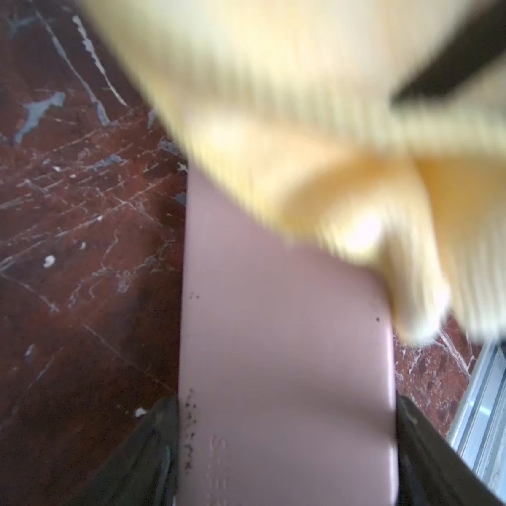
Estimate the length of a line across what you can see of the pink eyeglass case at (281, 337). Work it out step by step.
Real span ≈ 6.6 cm
Edges: (181, 336), (392, 340)
Span in pixels = √((392 - 181)² + (340 - 336)²) = 211 px
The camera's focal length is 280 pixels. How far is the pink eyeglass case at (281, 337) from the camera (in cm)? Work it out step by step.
Depth = focal length × real span / span in pixels = 280 × 6.6 / 211 = 8.8 cm
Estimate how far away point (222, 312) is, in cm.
9.1
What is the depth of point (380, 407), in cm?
8.3
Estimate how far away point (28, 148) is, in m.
0.094
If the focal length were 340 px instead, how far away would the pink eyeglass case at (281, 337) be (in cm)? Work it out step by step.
Depth = focal length × real span / span in pixels = 340 × 6.6 / 211 = 10.6 cm
